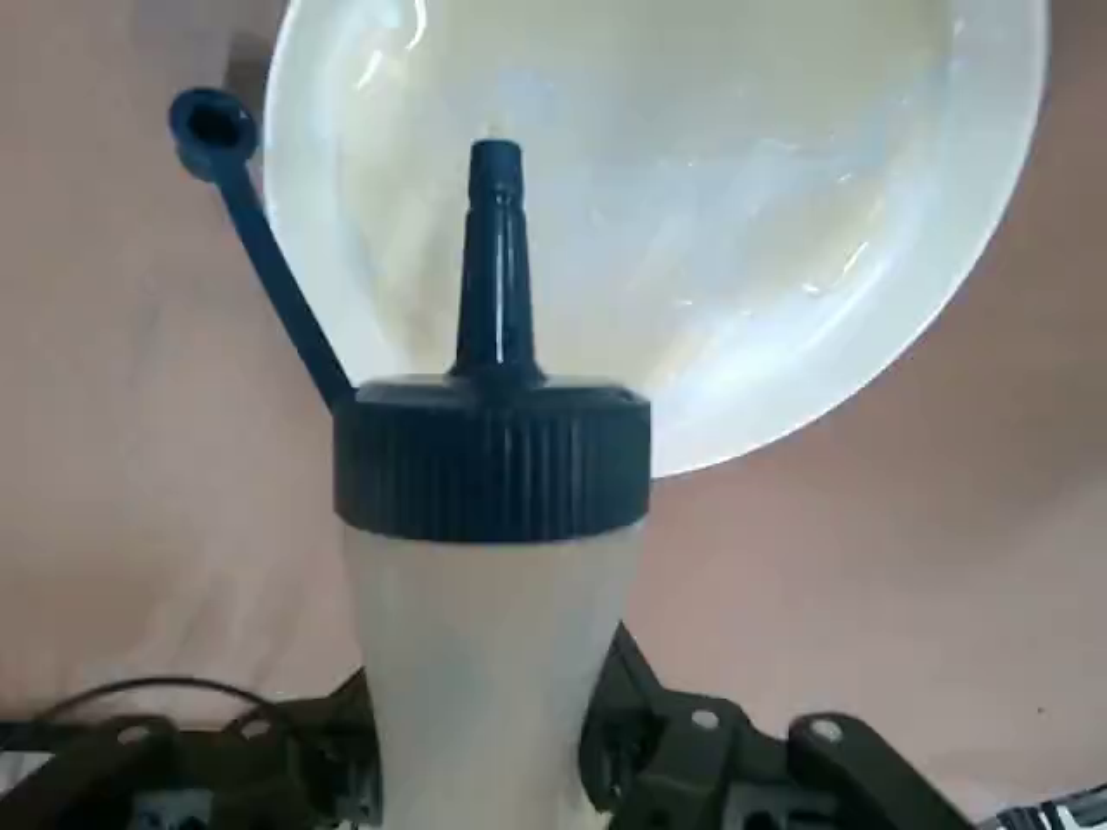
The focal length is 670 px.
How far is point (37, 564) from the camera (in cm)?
25.9
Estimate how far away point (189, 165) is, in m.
0.16
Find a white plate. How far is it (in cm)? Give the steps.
Position in the image: (770, 182)
Opposite edges: (277, 237), (988, 237)
Size in pixels = 988 - 277 = 711 px
True size: about 18.3 cm
Distance = focal length * true size / size in pixels = 670 * 18.3 / 711 = 17.2 cm
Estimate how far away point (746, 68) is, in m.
0.16
